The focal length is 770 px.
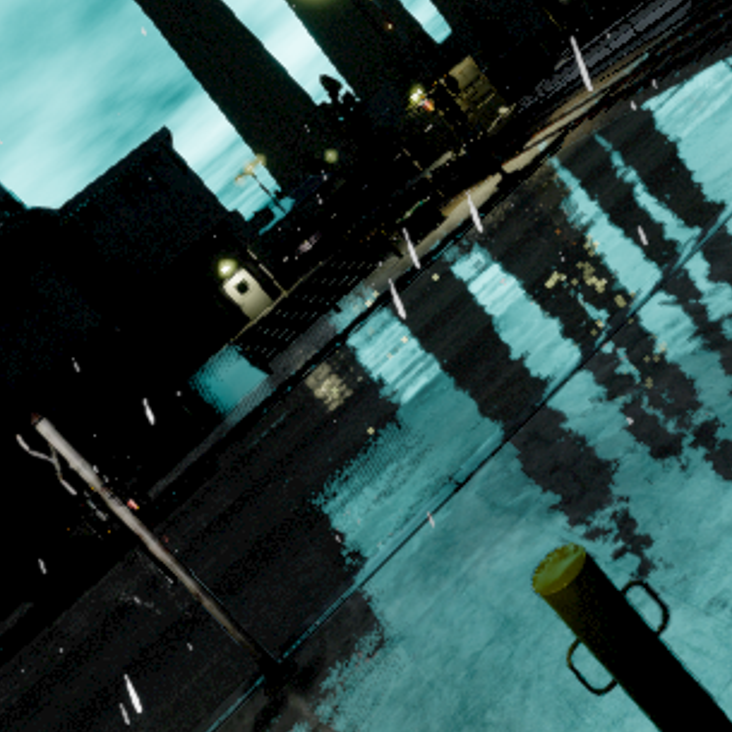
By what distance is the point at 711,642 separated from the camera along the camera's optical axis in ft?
11.7

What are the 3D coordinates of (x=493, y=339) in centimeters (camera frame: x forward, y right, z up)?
(1129, 188, 42)

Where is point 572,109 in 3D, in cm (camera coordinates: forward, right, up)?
(2703, 746, 933)

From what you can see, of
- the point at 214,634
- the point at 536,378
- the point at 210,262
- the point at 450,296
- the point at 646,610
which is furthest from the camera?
the point at 210,262

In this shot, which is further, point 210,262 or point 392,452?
point 210,262

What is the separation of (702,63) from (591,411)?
1467cm

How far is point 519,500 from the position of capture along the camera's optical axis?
6.00 meters

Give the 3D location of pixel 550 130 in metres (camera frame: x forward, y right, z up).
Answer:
(27.37, 6.75, 8.64)

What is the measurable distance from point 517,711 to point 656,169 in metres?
10.7

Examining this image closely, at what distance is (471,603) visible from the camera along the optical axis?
5.30 metres

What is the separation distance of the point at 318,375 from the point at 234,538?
336 inches

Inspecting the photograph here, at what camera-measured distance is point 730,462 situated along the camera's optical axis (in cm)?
449

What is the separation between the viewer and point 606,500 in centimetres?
512

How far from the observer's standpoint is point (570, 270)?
448 inches

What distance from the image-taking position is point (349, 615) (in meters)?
6.53

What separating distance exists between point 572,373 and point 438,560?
7.45ft

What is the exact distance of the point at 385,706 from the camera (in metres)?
5.06

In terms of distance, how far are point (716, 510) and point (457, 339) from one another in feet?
28.6

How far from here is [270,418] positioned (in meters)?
20.6

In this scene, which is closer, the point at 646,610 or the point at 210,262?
the point at 646,610

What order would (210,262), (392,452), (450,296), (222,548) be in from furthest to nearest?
(210,262) → (450,296) → (222,548) → (392,452)

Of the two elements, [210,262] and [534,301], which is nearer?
[534,301]

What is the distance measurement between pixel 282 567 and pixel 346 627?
137 inches
